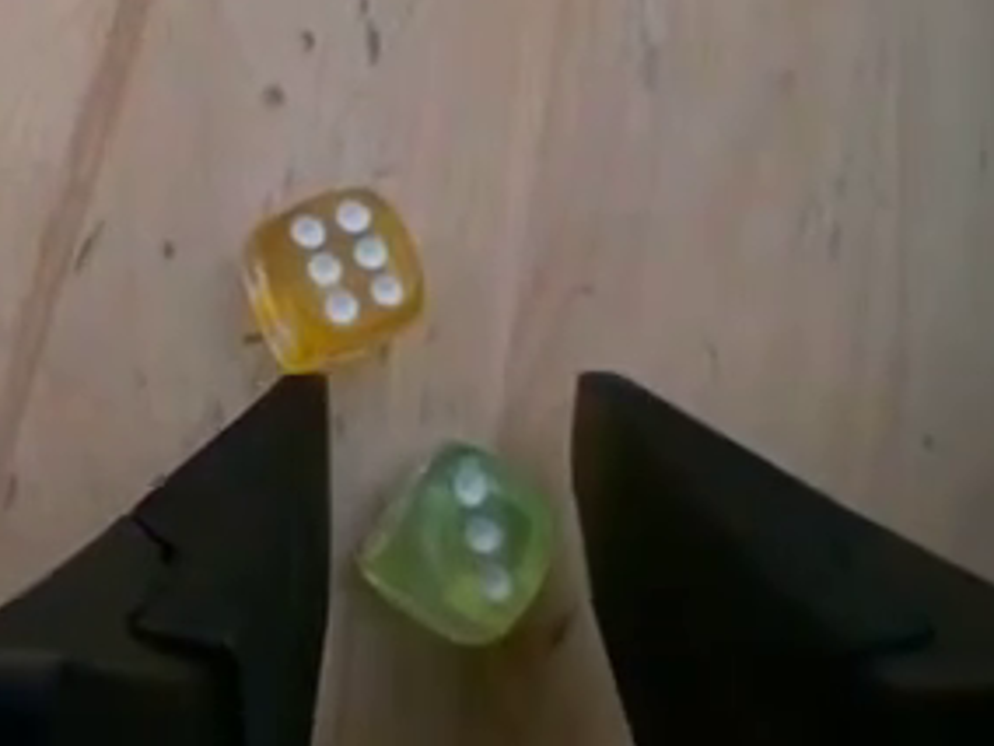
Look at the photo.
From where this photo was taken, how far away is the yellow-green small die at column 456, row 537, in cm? about 9.9 centimeters
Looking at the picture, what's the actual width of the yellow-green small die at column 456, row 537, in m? about 0.015 meters
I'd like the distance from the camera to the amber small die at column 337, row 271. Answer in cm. about 10.4 centimeters
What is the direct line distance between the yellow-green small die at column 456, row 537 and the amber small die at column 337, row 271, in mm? about 26 millimeters
